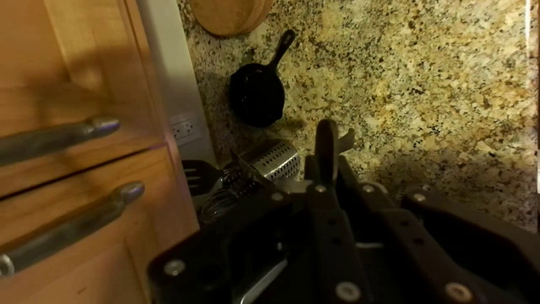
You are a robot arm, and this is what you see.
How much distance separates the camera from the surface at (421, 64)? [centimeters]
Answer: 59.8cm
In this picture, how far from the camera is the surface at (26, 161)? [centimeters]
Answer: 18.2cm
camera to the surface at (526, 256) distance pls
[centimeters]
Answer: 9.1cm
